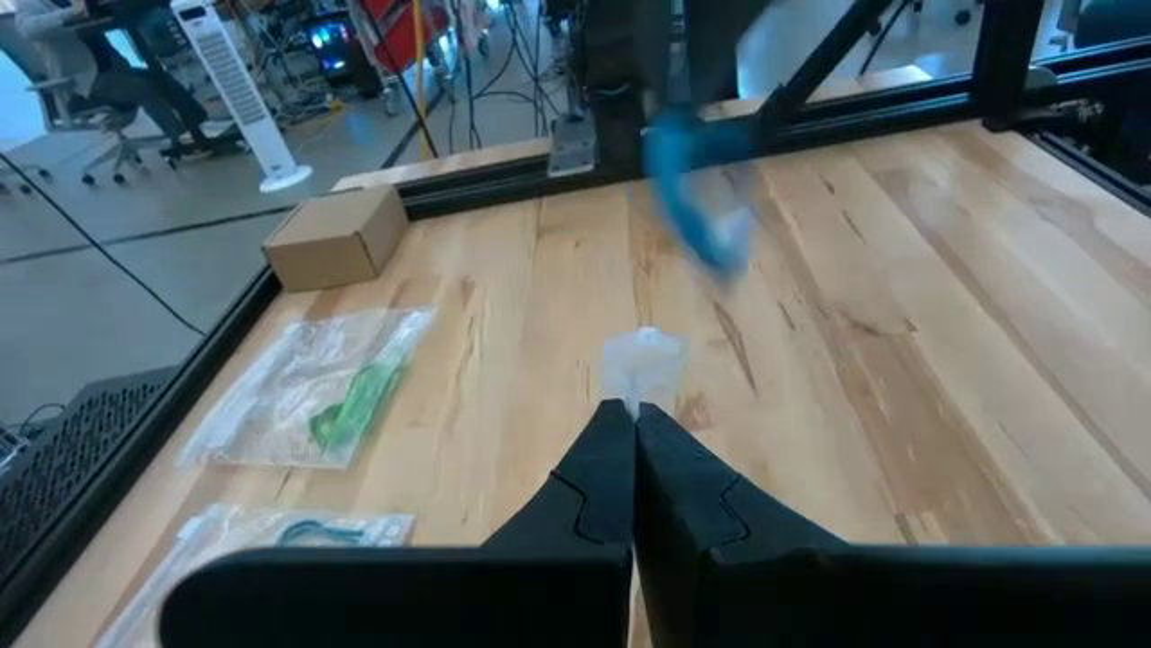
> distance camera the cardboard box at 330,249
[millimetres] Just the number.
550
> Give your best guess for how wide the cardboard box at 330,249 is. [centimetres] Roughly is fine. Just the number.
14
